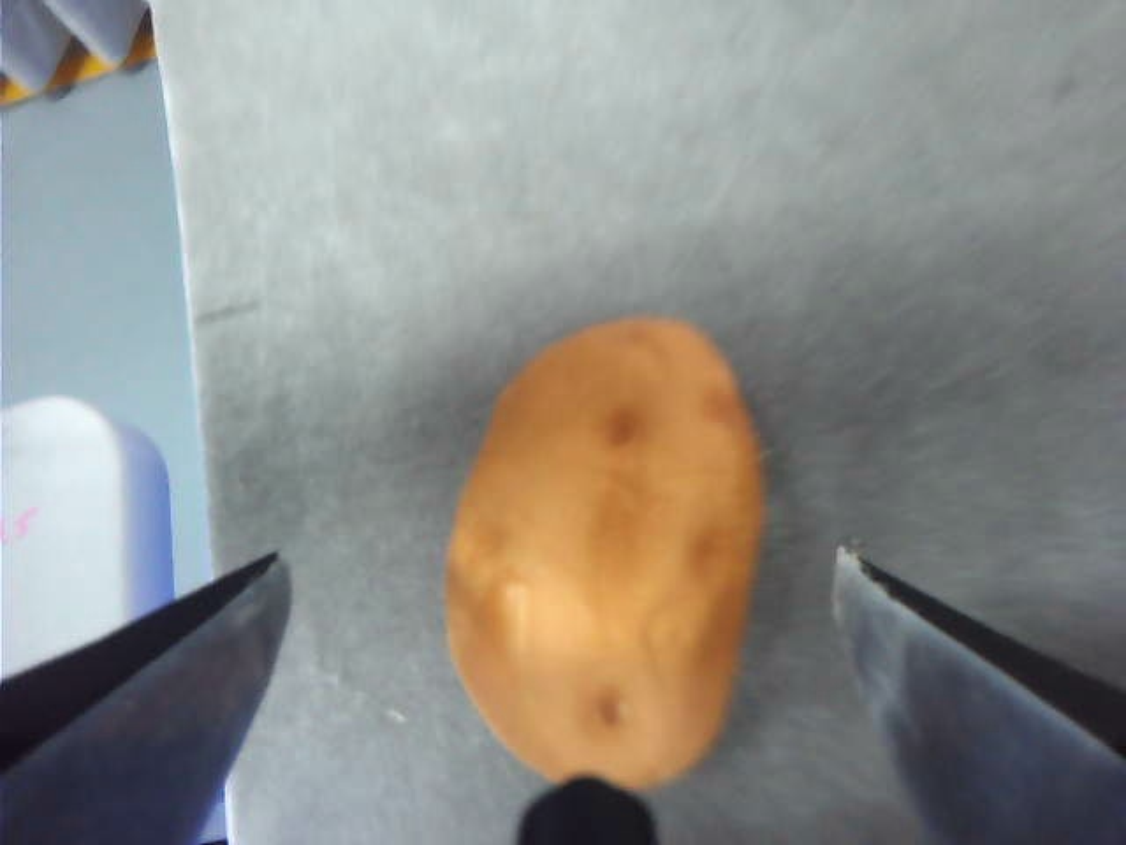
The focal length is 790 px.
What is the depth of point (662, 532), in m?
0.14
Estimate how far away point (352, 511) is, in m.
0.21
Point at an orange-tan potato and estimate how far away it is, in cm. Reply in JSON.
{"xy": [607, 548], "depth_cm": 14.4}
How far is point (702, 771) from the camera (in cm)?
17.6
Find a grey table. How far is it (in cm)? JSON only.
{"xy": [880, 212], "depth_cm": 21.1}
